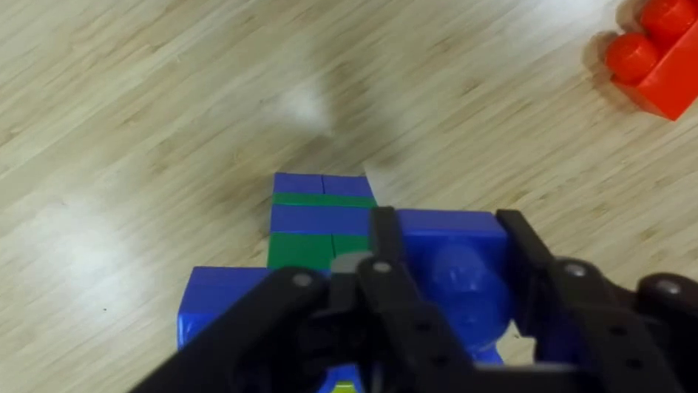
Query: So how far away from us is the tower seen at (319,217) in this picture? Use cm. Just the number.
Result: 29.3
Query: The point at (35,140) and the point at (440,318): which of them is farther from the lens?
Result: point at (35,140)
Query: Could you estimate how far the point at (278,317) is from the camera? Use cm. Just the number.
Result: 10.6
Query: Tell me how far into the scene the point at (399,255) sits, measured from the camera. Use cm. Just the number.
Result: 13.5
